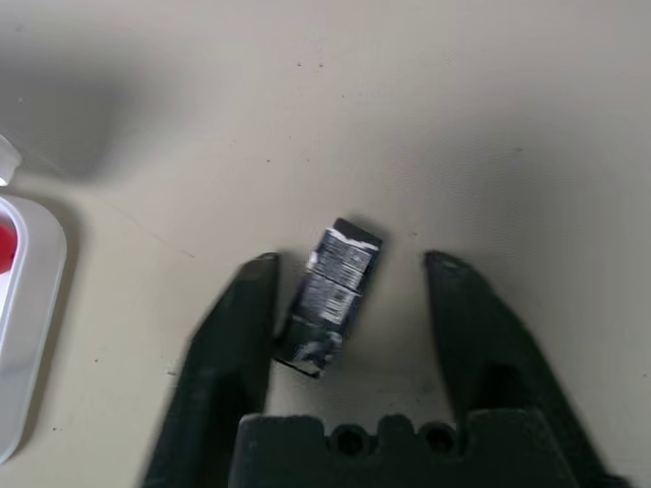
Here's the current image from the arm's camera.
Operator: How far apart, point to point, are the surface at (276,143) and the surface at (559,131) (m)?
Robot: 0.08 meters.
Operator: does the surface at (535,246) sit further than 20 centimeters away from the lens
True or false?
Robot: False.
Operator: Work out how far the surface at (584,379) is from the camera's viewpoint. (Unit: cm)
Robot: 11 centimeters.
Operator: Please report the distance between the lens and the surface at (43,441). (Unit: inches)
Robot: 5 inches.
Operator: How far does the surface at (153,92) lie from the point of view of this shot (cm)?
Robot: 13 centimeters.
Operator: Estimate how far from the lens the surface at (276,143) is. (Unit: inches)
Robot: 5 inches.
